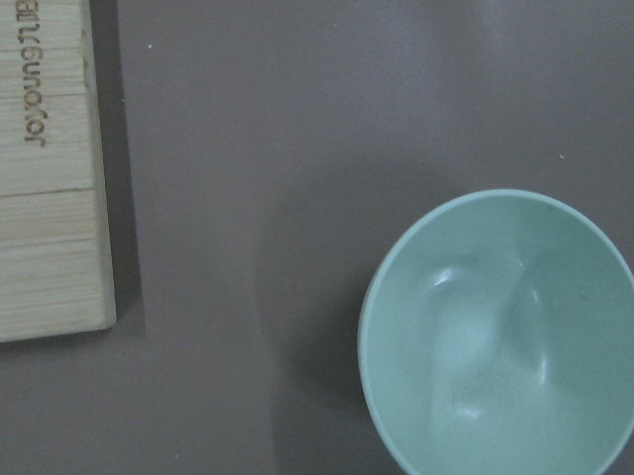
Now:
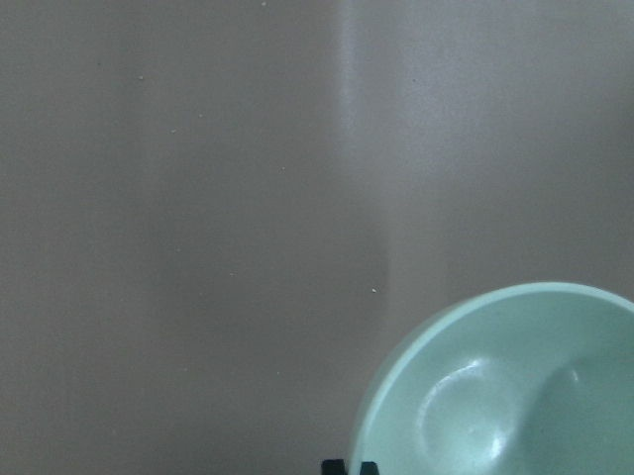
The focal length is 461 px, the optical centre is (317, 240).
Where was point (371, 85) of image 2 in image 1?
out of view
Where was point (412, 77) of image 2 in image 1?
out of view
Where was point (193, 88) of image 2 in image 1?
out of view
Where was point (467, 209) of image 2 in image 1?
out of view
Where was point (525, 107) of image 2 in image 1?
out of view
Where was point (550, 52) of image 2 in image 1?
out of view
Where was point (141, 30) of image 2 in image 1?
out of view
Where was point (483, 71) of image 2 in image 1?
out of view
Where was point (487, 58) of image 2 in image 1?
out of view
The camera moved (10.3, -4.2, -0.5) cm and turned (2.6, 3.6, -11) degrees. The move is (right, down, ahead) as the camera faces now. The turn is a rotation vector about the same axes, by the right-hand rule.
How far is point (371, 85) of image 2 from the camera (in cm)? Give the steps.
Same point in image 1: out of view, so can't triangulate
Estimated depth ≈ 29.9 cm
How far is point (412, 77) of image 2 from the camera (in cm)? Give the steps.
Same point in image 1: out of view, so can't triangulate
Estimated depth ≈ 30.7 cm
